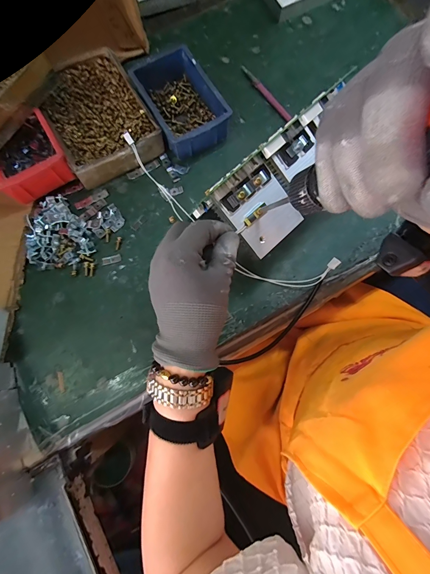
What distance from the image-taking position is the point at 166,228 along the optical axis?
0.43m

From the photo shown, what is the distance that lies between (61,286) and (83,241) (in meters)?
0.07

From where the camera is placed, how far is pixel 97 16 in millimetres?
514

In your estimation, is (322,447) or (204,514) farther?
(204,514)

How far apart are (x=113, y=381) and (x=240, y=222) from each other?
0.819ft

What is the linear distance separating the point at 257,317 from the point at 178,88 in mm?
367

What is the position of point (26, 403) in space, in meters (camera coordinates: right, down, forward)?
(-0.233, 0.145, 0.370)

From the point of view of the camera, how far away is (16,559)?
13.59 inches

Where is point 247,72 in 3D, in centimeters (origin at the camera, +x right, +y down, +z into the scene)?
(5.1, -34.2, 47.7)

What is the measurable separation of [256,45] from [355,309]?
476 mm

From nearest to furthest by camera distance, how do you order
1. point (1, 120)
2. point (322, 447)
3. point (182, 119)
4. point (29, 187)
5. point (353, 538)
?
1. point (353, 538)
2. point (322, 447)
3. point (1, 120)
4. point (29, 187)
5. point (182, 119)

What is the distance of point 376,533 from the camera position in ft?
0.54

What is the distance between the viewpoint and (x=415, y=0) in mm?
523

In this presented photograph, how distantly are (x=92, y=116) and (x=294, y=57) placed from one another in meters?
0.34

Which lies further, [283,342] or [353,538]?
[283,342]

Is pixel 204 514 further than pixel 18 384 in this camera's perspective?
No

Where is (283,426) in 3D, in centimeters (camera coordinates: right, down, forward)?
(10.0, 20.3, 43.6)

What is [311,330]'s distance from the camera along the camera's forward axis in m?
0.55

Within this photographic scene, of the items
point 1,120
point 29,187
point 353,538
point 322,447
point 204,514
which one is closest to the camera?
point 353,538

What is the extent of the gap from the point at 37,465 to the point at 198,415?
0.24m

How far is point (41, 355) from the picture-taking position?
1.248ft

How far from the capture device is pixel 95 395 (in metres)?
0.37

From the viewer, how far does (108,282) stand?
405 mm
